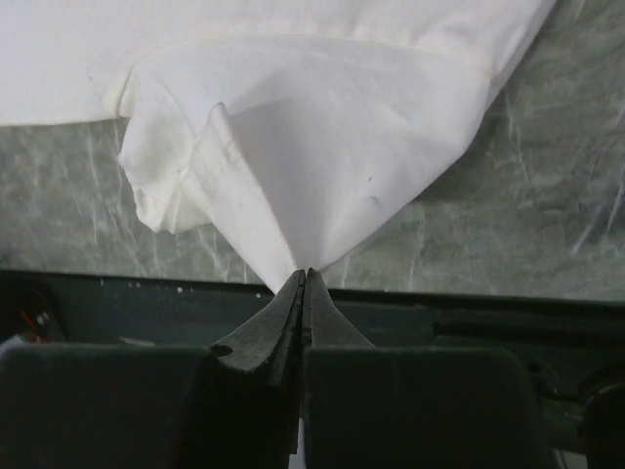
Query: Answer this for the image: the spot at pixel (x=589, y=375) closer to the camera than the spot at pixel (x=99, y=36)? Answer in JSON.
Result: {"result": true}
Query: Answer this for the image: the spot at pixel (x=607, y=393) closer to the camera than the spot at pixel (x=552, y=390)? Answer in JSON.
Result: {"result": true}
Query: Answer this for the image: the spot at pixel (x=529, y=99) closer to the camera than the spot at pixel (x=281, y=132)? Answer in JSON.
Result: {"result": true}
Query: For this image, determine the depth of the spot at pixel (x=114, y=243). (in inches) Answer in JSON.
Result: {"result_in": 12.7}
